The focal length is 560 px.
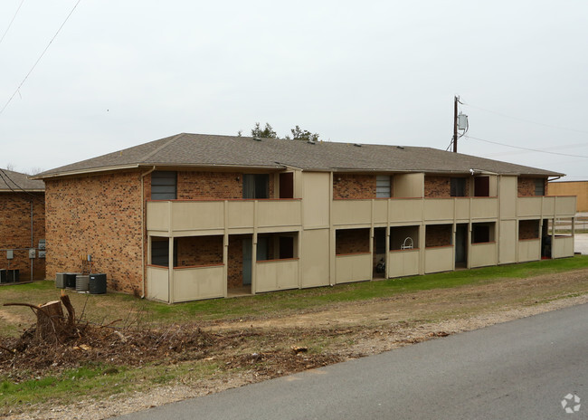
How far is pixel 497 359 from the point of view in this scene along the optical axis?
9.66 m

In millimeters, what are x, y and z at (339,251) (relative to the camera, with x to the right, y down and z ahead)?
(2220, 2000, 27016)

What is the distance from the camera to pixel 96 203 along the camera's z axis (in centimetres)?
2388

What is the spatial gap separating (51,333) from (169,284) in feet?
27.9

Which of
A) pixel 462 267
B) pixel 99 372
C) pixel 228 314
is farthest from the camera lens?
pixel 462 267

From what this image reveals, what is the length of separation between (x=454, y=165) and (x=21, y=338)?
26161mm

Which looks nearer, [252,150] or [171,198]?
[171,198]

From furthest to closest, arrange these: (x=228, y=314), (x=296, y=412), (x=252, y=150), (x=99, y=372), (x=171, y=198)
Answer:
(x=252, y=150), (x=171, y=198), (x=228, y=314), (x=99, y=372), (x=296, y=412)

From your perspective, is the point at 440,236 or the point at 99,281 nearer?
the point at 99,281

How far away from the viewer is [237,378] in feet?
28.9

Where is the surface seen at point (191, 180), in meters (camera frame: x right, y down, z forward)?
(-4.09, -1.17, 22.16)

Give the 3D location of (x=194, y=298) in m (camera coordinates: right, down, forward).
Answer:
(-3.61, 3.22, 20.27)

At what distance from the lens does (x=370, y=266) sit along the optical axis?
85.0 feet

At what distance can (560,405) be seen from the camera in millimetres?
7414

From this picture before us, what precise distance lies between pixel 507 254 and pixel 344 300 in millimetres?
15371

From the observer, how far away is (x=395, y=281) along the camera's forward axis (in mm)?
25625

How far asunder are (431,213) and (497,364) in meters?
19.2

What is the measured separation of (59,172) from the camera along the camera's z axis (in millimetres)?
25281

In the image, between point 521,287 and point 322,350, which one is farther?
point 521,287

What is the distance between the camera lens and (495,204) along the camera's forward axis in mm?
30875

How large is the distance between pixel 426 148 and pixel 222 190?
19.4 meters

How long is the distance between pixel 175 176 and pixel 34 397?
14.3m

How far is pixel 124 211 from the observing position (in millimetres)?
22031
